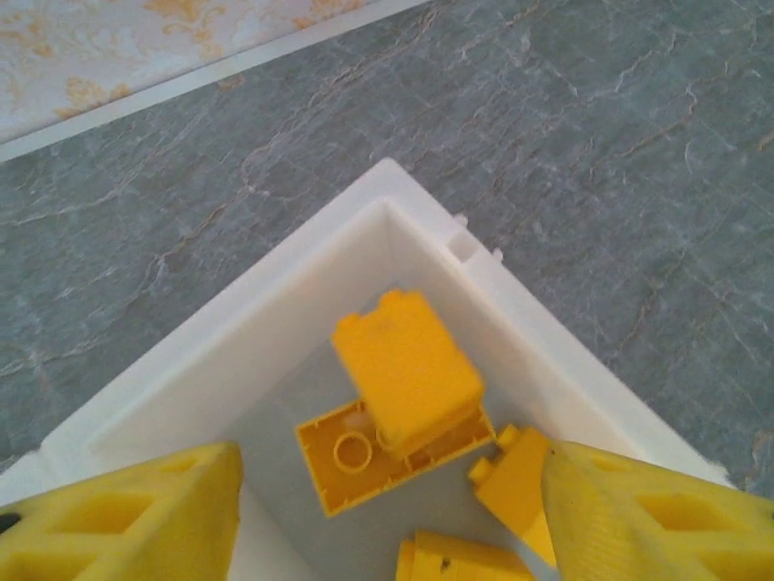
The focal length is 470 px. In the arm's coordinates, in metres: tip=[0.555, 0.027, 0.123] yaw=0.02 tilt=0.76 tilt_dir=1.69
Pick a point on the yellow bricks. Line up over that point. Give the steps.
Yellow bricks: pixel (405, 369)
Where the gripper would land: (408, 454)
Offset right in the image ~ 0.000 m
Offset up in the image ~ 0.024 m
Image right, in the arm's axes = (cos(yaw), sin(yaw)) = (cos(0.02), sin(0.02)) = (1.000, 0.020)
Image up, in the arm's axes = (-sin(yaw), cos(yaw)) = (-0.020, 1.000)
Move = offset right * image right + offset up * image up = 0.000 * (1.000, 0.020) + 0.024 * (-0.020, 1.000) = (0.000, 0.024) m
New position = tip + move = (0.555, 0.027) + (0.000, 0.024) = (0.555, 0.051) m
Length of the move = sqrt(0.000**2 + 0.024**2) = 0.024 m
Lined up before the move (within 0.02 m)? 0.024 >= 0.02, so no
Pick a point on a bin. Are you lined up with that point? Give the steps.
Bin: pixel (290, 285)
Where the gripper would land: (408, 454)
Offset right in the image ~ -0.030 m
Offset up in the image ~ 0.046 m
Image right, in the arm's axes = (cos(yaw), sin(yaw)) = (cos(0.02), sin(0.02)) = (1.000, 0.020)
Image up, in the arm's axes = (-sin(yaw), cos(yaw)) = (-0.020, 1.000)
Move = offset right * image right + offset up * image up = -0.030 * (1.000, 0.020) + 0.046 * (-0.020, 1.000) = (-0.031, 0.045) m
New position = tip + move = (0.555, 0.027) + (-0.031, 0.045) = (0.524, 0.072) m
Length of the move = sqrt((-0.031)**2 + 0.045**2) = 0.055 m
Lined up (within 0.02 m)? 0.055 >= 0.02, so no
